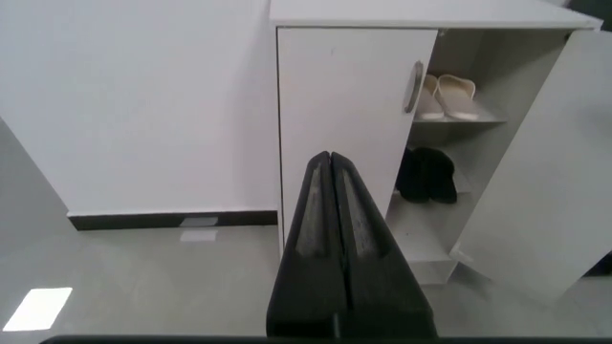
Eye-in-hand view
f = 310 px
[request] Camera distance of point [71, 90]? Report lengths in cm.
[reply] 69.2 centimetres.
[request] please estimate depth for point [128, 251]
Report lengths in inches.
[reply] 36.1 inches.
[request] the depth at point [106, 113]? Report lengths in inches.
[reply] 28.8 inches.
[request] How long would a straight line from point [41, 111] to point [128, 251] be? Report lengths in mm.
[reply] 434 millimetres.
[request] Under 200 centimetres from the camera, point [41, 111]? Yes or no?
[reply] Yes.
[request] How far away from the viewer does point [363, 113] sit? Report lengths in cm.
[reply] 52.2 centimetres.
